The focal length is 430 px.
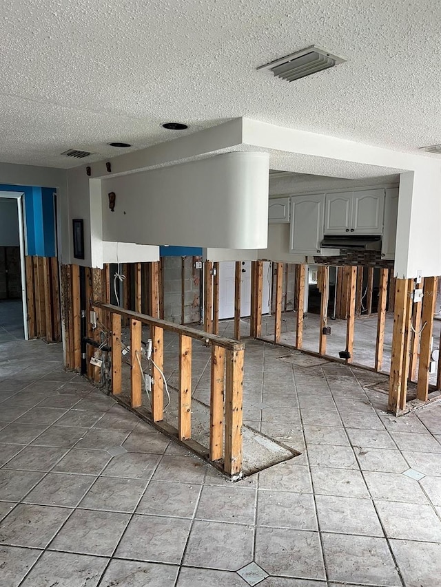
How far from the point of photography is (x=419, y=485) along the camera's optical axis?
9.80 ft

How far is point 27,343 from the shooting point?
22.2 feet

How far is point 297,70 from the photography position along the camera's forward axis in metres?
1.83

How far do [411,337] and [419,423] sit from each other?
93 cm

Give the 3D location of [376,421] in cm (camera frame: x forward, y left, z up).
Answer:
(404, -148, -121)

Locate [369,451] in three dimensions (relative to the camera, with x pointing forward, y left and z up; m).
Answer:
(3.45, -1.21, -1.28)

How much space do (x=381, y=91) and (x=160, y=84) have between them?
43.0 inches

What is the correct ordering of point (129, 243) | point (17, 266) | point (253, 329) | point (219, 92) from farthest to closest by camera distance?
point (17, 266) → point (253, 329) → point (129, 243) → point (219, 92)

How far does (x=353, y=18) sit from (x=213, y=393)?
250cm

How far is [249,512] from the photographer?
2.66 metres

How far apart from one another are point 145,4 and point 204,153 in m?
1.66

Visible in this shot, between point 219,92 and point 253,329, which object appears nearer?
point 219,92

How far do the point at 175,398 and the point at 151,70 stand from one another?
11.1 ft

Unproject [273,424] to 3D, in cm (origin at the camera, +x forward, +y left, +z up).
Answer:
(396, -49, -122)

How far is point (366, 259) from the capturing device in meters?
5.88

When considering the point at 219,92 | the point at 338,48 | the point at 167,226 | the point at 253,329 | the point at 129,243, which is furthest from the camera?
the point at 253,329

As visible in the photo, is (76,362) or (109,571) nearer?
(109,571)

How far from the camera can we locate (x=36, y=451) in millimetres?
3365

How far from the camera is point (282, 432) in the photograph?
379 cm

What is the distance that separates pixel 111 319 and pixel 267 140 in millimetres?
2530

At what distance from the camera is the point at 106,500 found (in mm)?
2762

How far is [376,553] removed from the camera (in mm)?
2320

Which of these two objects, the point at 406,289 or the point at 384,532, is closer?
the point at 384,532
